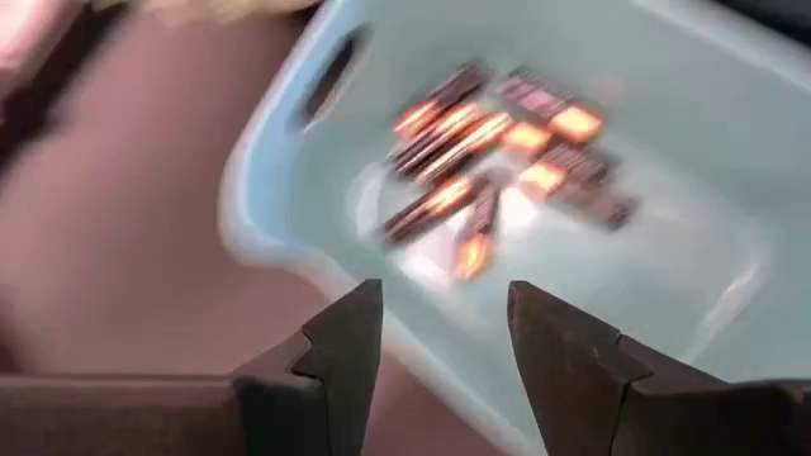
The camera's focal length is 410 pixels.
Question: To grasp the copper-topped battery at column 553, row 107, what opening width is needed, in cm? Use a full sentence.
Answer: The span of the copper-topped battery at column 553, row 107 from edge to edge is 1.7 cm.

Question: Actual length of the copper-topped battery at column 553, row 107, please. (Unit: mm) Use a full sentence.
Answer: The overall length of the copper-topped battery at column 553, row 107 works out to 51 mm.

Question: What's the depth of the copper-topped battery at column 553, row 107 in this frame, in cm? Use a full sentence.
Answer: The distance from the camera to the copper-topped battery at column 553, row 107 is 19.5 cm.

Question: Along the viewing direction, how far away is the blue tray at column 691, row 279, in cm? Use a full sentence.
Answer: Relative to the camera, the blue tray at column 691, row 279 sits at a depth of 18.7 cm.

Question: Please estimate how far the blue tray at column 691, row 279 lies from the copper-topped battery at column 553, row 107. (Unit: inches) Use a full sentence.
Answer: The blue tray at column 691, row 279 and the copper-topped battery at column 553, row 107 sit about 4.0 in from each other.

